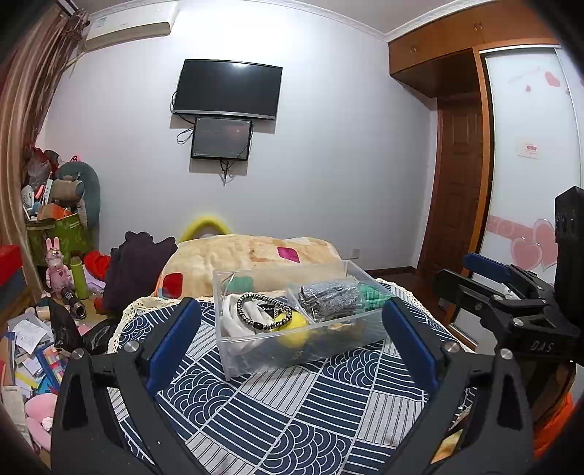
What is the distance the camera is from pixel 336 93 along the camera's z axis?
1.549m

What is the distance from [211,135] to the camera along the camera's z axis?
1.311 m

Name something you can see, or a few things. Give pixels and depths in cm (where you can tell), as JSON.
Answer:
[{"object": "wooden door", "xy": [456, 190], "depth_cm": 174.3}, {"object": "white cloth", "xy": [234, 322], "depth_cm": 24.9}, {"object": "clear plastic box", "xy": [234, 351]}, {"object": "braided black-and-white hair band", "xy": [265, 314]}, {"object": "beige blanket", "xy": [252, 256], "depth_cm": 80.9}, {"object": "yellow soft ball", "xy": [294, 323], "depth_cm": 25.7}]

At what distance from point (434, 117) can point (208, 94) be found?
229.7 centimetres

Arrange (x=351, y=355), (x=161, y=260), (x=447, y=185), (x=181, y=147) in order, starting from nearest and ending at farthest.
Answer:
(x=351, y=355) → (x=161, y=260) → (x=181, y=147) → (x=447, y=185)

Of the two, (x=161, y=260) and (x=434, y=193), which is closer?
(x=161, y=260)

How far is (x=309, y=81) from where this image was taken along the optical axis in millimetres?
1456

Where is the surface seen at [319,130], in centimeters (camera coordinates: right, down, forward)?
(20.7, -82.4, 159.9)

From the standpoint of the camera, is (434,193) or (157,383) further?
(434,193)

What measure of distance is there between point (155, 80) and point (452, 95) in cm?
274.6

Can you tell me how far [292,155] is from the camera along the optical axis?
1.598 meters

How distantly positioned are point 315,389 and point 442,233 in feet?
7.532

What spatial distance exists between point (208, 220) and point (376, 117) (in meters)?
1.664

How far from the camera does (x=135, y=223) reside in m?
1.360

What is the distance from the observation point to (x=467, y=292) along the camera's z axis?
0.105 metres

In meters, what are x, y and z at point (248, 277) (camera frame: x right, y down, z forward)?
(-0.075, 0.070, 0.374)

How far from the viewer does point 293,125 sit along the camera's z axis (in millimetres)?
1532

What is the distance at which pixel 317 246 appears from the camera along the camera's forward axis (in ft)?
3.283
